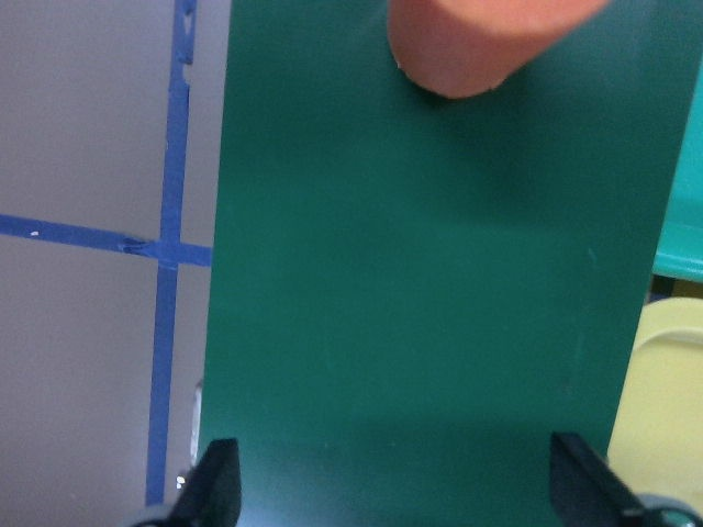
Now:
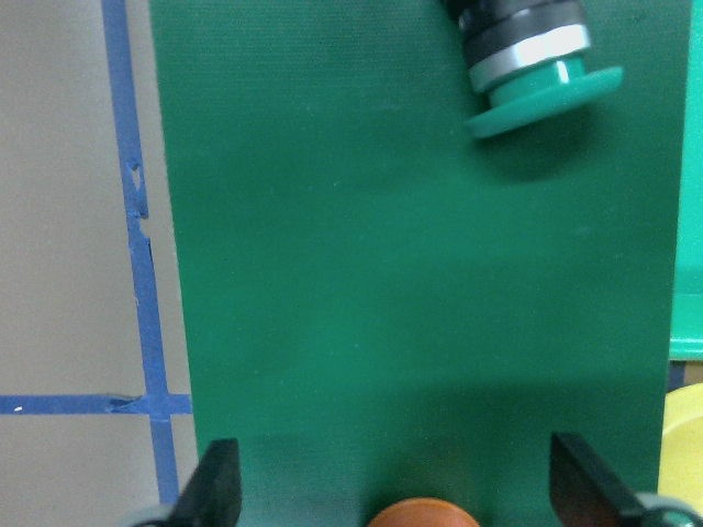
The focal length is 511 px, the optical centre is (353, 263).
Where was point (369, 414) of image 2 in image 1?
[378, 243]
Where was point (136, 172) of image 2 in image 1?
[188, 17]
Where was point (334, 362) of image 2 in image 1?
[355, 187]
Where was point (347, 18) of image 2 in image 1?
out of view
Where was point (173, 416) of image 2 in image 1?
[181, 265]
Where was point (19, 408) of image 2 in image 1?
[35, 233]
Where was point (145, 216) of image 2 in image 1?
[189, 62]
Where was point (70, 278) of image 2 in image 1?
[107, 112]
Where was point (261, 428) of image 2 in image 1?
[276, 240]
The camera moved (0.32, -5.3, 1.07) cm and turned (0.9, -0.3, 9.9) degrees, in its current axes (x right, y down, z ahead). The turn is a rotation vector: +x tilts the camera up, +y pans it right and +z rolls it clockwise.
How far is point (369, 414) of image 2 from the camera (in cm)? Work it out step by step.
In image 1: (378, 243)
Lens distortion: small
With the camera's turn undone = (378, 243) rotated by (-0.9, 0.3, -9.9) degrees = (378, 247)
Shift in y = 247 - 414 = -167 px
Pixels from centre = 247 - 263 = -16 px
Depth = (focal length * move down - pixels from centre * move ahead) / shift = (511 * (-5.3) - (-16) * 1.07) / (-167) = (-2708.3 - (-17.12)) / (-167) = -2691.18 / (-167) = 16.1 cm
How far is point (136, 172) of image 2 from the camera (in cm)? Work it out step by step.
In image 1: (188, 17)
Lens distortion: small
With the camera's turn undone = (188, 17) rotated by (-0.9, 0.3, -9.9) degrees = (153, 59)
Shift in y = 59 - 172 = -113 px
Pixels from centre = 59 - 263 = -204 px
Depth = (focal length * move down - pixels from centre * move ahead) / shift = (511 * (-5.3) - (-204) * 1.07) / (-113) = (-2708.3 - (-218.28)) / (-113) = -2490.02 / (-113) = 22.0 cm
